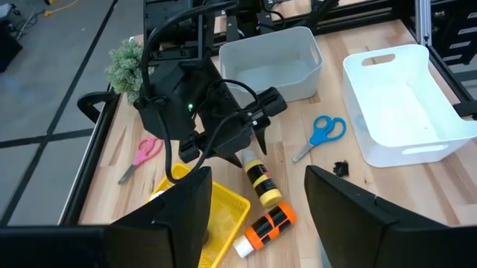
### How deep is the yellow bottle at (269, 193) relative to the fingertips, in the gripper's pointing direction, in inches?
8.5 inches

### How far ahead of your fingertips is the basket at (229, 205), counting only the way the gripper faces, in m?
0.242 meters

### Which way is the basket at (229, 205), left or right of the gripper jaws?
Left

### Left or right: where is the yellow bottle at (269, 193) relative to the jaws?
Right

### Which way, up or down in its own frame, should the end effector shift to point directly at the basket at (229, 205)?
Down

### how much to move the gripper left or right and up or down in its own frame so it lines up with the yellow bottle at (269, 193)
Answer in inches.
1.3 inches to the right, 5.9 inches down

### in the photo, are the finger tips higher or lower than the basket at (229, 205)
Higher

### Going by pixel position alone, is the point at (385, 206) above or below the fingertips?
Below

